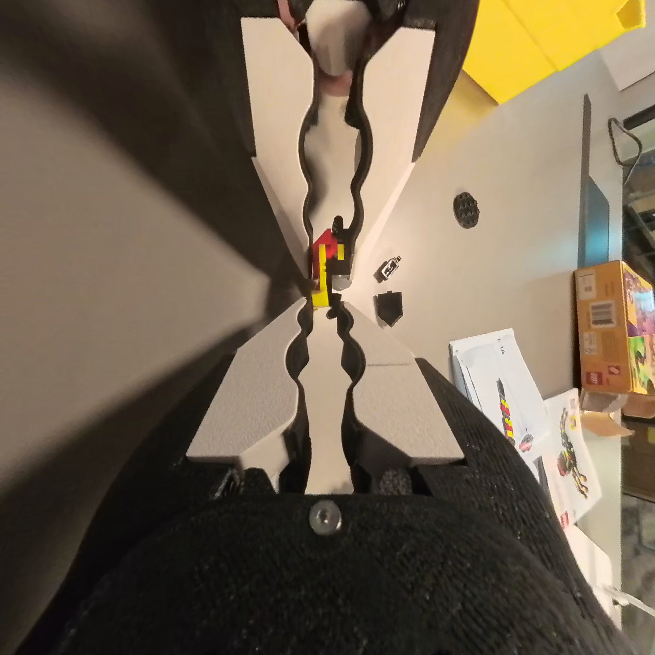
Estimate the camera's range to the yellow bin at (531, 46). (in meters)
0.235
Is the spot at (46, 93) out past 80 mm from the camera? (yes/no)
yes
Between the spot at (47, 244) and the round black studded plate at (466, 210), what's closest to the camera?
spot at (47, 244)
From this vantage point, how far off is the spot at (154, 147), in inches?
5.1
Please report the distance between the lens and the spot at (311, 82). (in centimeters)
10.4
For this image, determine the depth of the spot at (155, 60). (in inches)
5.2
